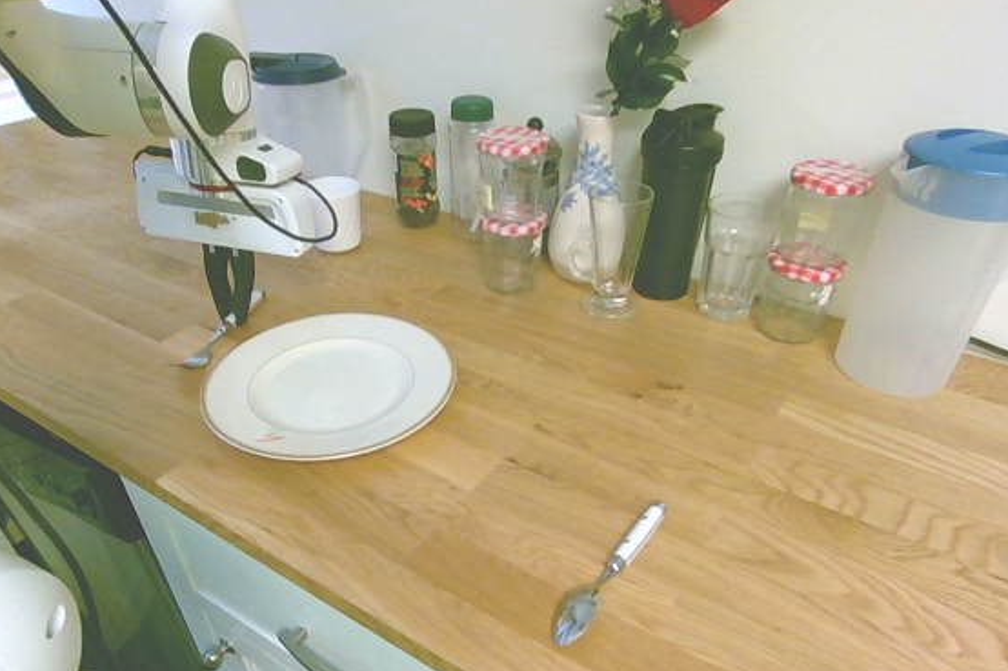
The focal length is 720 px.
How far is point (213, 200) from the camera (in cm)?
77.3
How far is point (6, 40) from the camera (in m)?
0.535
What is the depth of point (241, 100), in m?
0.667
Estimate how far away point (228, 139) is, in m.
0.720
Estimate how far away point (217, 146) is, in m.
0.718
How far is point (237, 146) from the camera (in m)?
0.728
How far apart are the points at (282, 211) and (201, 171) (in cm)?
8.7
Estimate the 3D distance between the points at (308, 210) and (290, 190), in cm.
3.2
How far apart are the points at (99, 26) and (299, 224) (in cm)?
23.7
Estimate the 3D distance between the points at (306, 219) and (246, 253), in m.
0.084
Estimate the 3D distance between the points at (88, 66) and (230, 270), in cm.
25.4
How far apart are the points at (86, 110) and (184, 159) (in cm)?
11.6
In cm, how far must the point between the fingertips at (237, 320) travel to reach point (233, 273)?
6.6
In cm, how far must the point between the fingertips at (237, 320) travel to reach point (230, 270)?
6.9
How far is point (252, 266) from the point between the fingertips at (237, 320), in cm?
7.4
